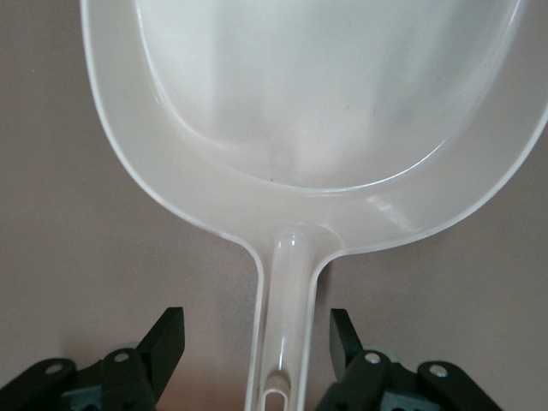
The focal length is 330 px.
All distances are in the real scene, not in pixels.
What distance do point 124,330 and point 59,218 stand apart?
104 millimetres

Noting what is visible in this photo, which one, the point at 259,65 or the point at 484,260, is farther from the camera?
the point at 484,260

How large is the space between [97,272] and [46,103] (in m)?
0.13

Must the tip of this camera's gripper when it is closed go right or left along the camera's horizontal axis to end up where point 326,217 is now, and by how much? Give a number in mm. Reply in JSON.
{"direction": "right", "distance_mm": 40}

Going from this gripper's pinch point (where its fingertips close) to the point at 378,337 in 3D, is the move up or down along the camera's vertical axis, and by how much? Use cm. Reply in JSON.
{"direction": "down", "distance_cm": 3.4}

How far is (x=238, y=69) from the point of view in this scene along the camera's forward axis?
0.19 meters

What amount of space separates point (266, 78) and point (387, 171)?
0.299ft

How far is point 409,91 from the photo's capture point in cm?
18.6

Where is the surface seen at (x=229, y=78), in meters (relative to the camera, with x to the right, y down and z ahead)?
(-0.028, -0.077, 0.195)

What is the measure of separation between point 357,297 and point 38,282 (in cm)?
25.5

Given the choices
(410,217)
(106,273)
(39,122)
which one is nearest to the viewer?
(410,217)

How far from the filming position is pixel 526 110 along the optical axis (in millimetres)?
150

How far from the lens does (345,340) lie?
12.5cm

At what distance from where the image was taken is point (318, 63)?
187 mm

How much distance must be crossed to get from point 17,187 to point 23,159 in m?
0.02

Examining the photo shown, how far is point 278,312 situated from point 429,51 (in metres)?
0.16

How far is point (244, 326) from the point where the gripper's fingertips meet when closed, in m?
0.10

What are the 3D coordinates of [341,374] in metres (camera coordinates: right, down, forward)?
(0.025, 0.063, 0.126)

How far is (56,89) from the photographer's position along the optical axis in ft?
0.70

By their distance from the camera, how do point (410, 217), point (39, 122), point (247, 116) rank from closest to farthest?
1. point (410, 217)
2. point (247, 116)
3. point (39, 122)

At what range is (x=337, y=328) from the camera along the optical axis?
0.14m

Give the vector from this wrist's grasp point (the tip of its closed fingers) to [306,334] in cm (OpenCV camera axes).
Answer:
(2.6, 0.4, 1.2)

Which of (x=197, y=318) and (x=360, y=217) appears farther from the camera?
(x=197, y=318)

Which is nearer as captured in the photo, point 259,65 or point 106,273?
point 259,65

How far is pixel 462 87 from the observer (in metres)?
0.18

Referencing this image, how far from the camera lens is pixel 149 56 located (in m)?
0.20

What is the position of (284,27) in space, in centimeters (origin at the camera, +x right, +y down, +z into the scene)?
(0.4, -10.0, 18.2)
